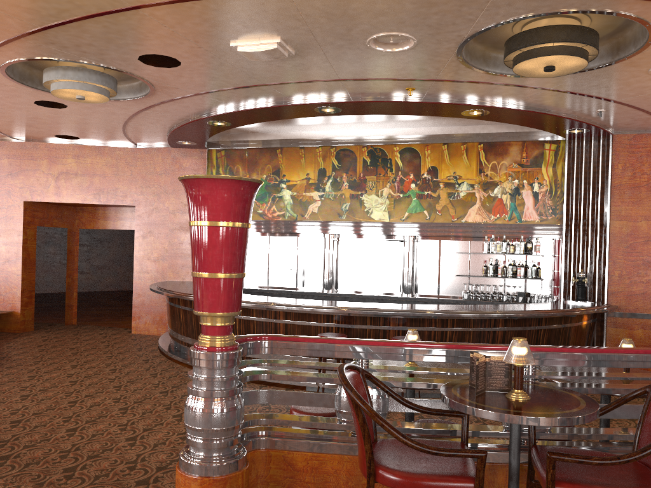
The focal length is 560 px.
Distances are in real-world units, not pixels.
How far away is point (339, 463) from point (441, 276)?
7.11 m

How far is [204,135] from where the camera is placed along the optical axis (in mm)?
9260

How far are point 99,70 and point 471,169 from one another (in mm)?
5731

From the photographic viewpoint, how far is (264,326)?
7189 millimetres

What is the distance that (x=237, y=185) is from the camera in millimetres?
2458

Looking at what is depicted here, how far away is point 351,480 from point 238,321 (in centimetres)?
483

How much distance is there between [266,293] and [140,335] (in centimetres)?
265

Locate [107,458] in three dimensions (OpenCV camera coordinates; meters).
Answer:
(-1.74, 1.65, 4.50)

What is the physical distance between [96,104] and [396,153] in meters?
4.74

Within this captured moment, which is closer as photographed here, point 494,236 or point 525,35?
point 525,35

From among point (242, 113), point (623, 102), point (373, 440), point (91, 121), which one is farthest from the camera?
point (91, 121)

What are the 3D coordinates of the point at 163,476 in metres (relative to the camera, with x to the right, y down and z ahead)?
(-1.20, 1.67, 4.18)

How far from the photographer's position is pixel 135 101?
24.5 ft

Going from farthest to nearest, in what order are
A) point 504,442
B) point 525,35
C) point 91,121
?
point 91,121
point 525,35
point 504,442

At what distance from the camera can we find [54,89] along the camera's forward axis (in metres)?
6.38

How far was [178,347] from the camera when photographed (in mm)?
8692

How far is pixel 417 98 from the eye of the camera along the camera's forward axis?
6851mm

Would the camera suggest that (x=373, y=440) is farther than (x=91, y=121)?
No

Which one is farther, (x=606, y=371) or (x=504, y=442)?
(x=606, y=371)

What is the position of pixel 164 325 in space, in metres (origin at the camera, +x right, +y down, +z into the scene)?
(-3.02, 1.38, 10.60)

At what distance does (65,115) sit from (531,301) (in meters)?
7.70

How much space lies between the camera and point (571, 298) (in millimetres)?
8630

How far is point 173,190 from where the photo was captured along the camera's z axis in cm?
1058
